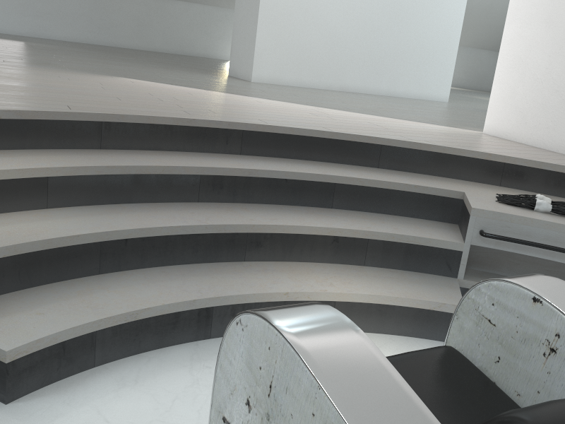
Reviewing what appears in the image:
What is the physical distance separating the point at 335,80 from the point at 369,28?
699 mm

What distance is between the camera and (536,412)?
810 mm

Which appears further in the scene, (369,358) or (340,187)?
(340,187)

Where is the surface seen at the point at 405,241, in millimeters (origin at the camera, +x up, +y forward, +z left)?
(-136, 2884, -572)

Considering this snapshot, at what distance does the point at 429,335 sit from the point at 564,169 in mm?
1349

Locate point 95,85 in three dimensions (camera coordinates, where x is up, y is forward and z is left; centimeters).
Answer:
(84, 421, 124)

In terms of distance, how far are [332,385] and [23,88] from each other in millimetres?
3124

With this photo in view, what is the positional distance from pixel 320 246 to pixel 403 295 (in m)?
0.46

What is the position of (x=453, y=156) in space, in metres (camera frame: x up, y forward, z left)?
(0.31, 3.45, -0.95)

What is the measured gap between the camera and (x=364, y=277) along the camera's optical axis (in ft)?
9.08

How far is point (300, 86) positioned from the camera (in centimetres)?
684

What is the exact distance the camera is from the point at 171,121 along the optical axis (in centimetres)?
318

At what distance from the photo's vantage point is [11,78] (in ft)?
13.0

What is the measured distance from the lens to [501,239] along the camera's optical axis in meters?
2.76

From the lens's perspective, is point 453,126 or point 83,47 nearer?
point 453,126

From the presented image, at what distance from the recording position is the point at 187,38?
11.3 meters

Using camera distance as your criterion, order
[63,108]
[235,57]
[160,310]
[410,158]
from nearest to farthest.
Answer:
[160,310]
[63,108]
[410,158]
[235,57]

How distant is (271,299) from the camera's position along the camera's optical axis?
2.48 meters

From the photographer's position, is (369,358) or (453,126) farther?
(453,126)

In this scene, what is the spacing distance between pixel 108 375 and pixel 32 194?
0.87 m

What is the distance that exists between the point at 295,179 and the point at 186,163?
542 mm

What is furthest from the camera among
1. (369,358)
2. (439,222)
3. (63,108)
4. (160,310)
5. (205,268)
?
(439,222)

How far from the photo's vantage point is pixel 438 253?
2.88 meters
